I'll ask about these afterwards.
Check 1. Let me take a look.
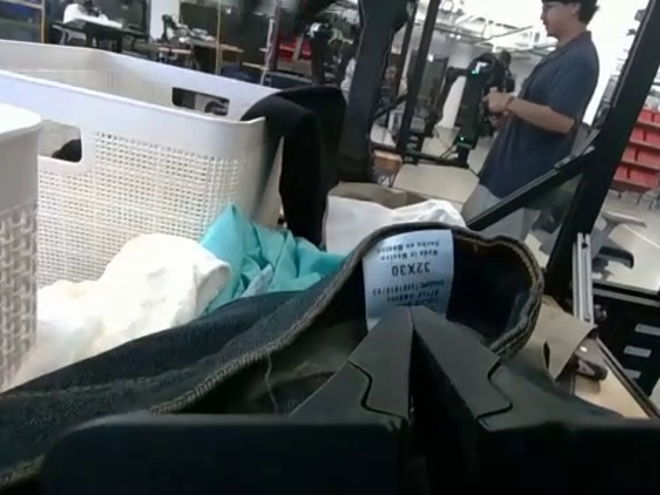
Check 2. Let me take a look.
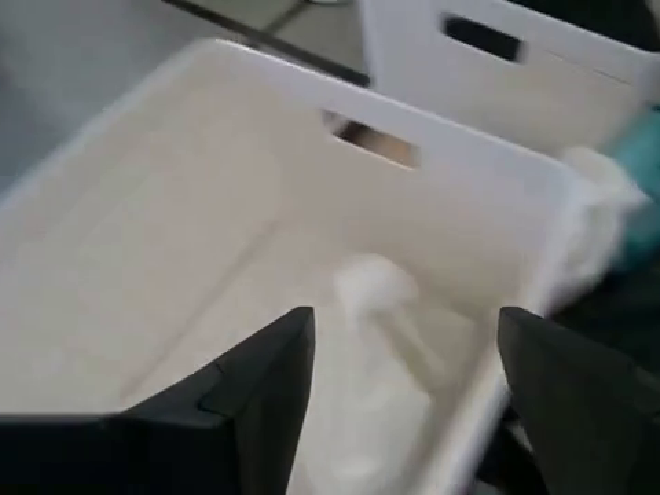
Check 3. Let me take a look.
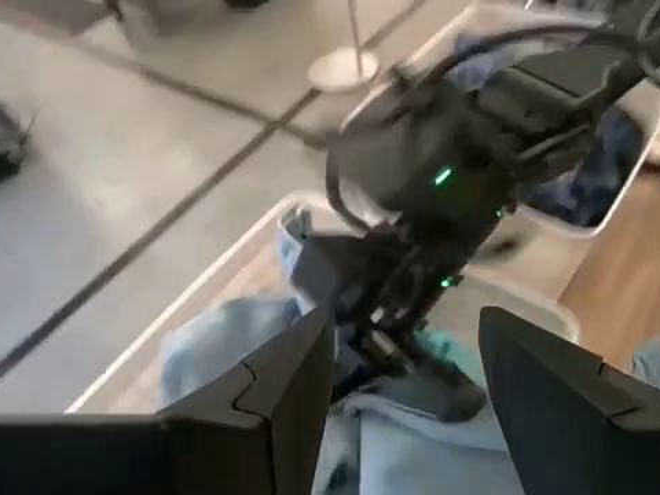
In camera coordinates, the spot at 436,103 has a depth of 22.7 centimetres.
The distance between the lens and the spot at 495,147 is 23.5 centimetres.
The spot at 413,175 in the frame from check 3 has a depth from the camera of 21.9 centimetres.
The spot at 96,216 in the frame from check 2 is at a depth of 33.4 centimetres.
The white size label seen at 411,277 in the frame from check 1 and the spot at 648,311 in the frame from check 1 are 76.9 centimetres apart.
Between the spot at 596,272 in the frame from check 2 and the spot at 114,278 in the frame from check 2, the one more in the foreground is the spot at 596,272 in the frame from check 2.
